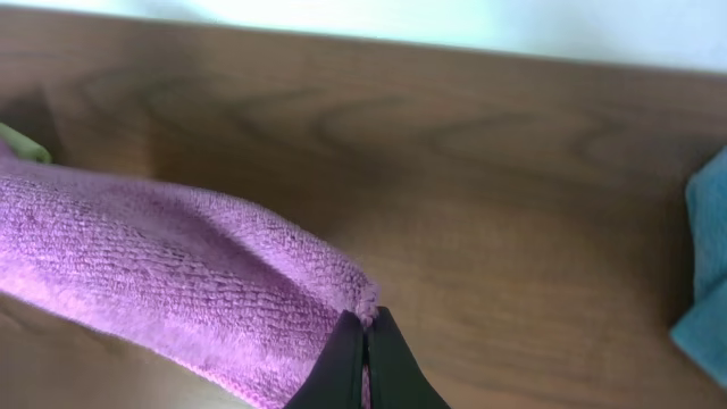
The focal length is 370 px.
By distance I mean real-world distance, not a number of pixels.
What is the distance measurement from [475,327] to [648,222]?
169mm

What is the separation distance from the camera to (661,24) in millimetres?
327

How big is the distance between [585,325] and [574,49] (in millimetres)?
259

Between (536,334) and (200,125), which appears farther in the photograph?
(200,125)

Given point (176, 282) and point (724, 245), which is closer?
point (176, 282)

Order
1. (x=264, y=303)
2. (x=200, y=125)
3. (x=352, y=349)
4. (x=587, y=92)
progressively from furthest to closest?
1. (x=200, y=125)
2. (x=587, y=92)
3. (x=264, y=303)
4. (x=352, y=349)

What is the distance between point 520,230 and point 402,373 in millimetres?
283

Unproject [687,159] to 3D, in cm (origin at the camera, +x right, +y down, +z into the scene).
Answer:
(28.3, -3.7, 31.5)

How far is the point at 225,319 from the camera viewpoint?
0.12 metres

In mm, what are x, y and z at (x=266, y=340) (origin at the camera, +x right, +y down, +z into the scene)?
(-31, 45, 120)

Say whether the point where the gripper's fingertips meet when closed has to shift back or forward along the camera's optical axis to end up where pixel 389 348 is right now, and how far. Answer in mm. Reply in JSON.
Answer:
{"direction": "back", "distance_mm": 24}

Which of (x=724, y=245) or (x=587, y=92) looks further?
(x=587, y=92)

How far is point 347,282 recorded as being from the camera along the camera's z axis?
105 millimetres

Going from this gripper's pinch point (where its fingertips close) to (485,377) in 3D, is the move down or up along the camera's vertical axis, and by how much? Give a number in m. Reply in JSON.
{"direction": "down", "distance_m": 0.100}

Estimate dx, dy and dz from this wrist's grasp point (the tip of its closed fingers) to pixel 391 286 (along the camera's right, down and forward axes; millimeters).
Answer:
(27, 36, 217)

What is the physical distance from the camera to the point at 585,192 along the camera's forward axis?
31.6 centimetres

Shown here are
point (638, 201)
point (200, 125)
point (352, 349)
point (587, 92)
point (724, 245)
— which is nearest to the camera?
point (352, 349)

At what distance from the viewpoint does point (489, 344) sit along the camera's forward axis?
0.29m

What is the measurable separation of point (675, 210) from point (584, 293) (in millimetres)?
106

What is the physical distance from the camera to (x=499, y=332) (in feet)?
0.96

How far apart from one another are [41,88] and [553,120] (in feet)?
1.84

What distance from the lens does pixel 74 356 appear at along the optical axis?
327 mm

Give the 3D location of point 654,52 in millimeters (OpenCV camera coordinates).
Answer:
(279, -142, 345)

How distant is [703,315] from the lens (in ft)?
0.86

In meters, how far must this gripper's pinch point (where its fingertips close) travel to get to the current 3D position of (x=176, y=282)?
0.07

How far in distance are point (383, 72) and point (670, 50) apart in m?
0.27

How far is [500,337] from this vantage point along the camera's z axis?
290 millimetres
